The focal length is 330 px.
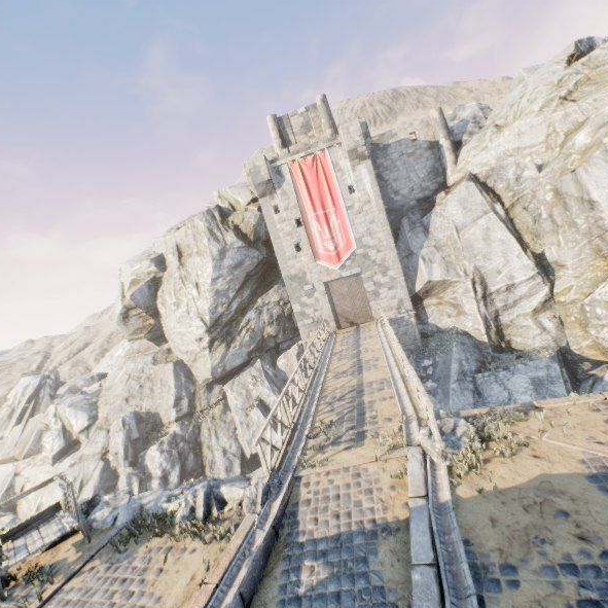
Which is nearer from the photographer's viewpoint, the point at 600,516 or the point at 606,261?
the point at 600,516

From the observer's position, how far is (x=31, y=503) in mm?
26125

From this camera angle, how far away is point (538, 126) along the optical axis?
69.3 feet

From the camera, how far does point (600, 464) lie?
6.06 m

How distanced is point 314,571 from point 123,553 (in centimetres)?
464

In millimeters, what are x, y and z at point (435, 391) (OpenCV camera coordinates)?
(8813, 5821, 22048)

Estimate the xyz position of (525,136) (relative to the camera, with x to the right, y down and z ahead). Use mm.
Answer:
(14922, -11332, 21798)

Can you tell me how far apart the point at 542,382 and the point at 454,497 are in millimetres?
15889

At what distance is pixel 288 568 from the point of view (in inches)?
252

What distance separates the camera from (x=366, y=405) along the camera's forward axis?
11.2 metres

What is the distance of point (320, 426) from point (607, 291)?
16.8 metres

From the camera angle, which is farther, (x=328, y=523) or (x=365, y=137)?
(x=365, y=137)

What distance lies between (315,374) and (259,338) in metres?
12.3

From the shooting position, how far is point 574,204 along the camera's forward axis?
735 inches

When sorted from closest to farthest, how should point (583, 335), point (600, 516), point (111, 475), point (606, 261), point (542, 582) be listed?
point (542, 582) → point (600, 516) → point (606, 261) → point (583, 335) → point (111, 475)

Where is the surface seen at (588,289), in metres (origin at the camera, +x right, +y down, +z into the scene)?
(15.73, -0.81, 17.98)

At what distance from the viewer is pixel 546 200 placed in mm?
20812

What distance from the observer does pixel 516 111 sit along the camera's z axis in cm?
2283

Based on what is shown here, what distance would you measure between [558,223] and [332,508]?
21728mm

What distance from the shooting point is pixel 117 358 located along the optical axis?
3425cm

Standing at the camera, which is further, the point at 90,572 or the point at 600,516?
the point at 90,572

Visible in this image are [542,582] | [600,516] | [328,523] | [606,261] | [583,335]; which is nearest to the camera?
[542,582]

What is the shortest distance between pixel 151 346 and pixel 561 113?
3760 cm
